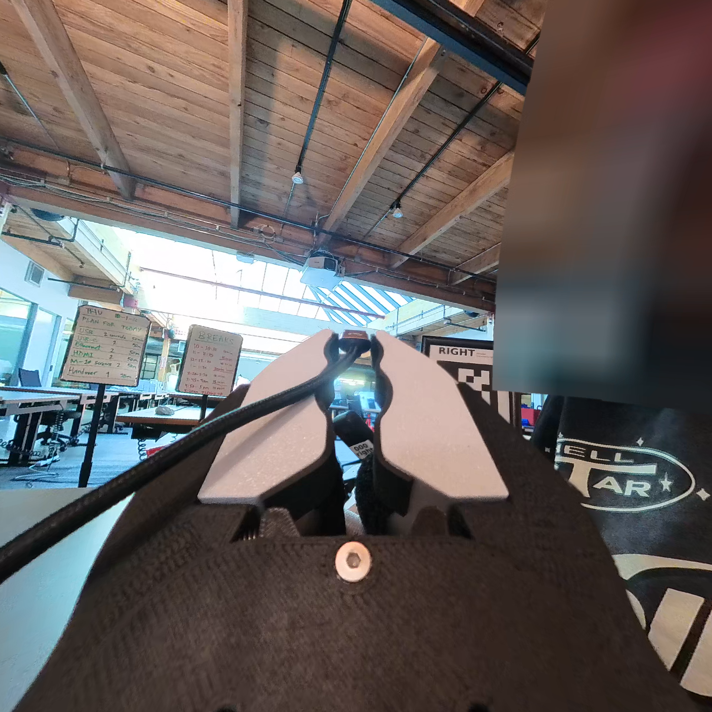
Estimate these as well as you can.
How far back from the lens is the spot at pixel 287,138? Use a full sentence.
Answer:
The spot at pixel 287,138 appears at a camera distance of 2985 mm.
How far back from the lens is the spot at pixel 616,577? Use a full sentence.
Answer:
The spot at pixel 616,577 appears at a camera distance of 51 mm.
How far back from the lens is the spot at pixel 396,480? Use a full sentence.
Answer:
The spot at pixel 396,480 appears at a camera distance of 69 mm.
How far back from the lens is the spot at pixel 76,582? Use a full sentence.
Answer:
The spot at pixel 76,582 appears at a camera distance of 300 mm.
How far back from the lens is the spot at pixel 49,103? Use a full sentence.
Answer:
The spot at pixel 49,103 appears at a camera distance of 2819 mm.
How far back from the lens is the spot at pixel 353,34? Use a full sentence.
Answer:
The spot at pixel 353,34 appears at a camera distance of 2088 mm.
